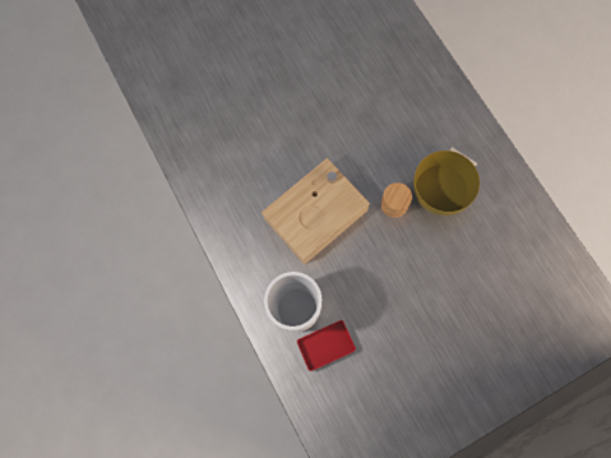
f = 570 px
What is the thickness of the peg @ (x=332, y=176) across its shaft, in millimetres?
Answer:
17
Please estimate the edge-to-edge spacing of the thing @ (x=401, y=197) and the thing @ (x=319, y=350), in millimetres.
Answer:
209
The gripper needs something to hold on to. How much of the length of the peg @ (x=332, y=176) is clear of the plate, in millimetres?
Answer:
16
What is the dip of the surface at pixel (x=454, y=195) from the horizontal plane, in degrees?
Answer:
0
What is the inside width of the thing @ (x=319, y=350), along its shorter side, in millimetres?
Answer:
54
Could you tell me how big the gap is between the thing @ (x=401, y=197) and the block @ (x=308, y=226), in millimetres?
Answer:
27
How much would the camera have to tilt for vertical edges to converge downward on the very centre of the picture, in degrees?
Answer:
14
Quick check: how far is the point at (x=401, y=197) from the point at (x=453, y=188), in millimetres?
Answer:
119
